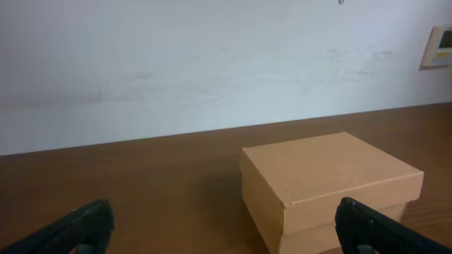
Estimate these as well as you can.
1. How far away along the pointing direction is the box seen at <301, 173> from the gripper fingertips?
0.169 m
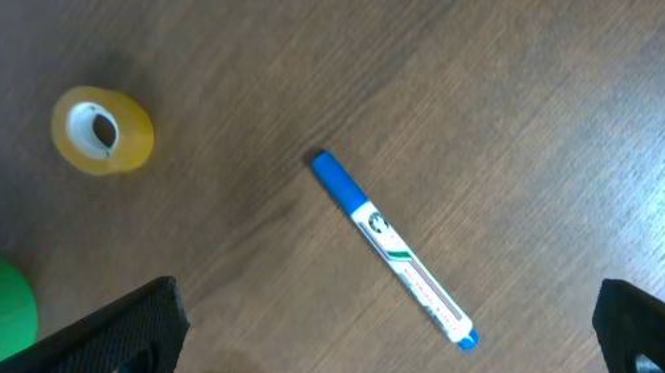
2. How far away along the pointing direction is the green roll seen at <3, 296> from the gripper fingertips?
0.133 m
